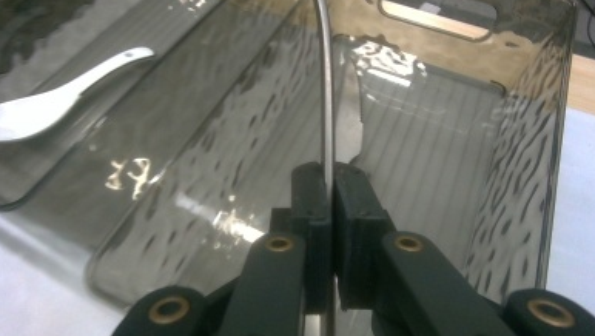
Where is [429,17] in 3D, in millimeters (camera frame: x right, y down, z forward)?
(101, -115, 255)

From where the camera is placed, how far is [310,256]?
7.4 centimetres

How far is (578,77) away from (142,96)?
33.8 cm

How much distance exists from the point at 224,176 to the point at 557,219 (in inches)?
8.48

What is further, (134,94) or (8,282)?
(8,282)

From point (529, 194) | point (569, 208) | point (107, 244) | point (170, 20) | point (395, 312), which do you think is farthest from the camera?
point (170, 20)

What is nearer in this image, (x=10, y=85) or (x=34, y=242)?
(x=34, y=242)

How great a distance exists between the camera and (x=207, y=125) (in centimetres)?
16.4

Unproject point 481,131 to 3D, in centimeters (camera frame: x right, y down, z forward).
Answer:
(13.6, -2.7, 24.7)

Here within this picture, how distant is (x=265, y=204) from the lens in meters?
0.22

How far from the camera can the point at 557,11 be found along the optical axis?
213mm

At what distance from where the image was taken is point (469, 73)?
0.891ft

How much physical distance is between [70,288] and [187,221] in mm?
86

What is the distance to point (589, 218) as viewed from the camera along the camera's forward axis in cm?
21.8

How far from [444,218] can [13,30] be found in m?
0.33

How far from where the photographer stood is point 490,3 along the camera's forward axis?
0.23m

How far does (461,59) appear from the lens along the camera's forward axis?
0.27 m

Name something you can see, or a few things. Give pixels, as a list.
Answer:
- thin metal utensil (324, 74)
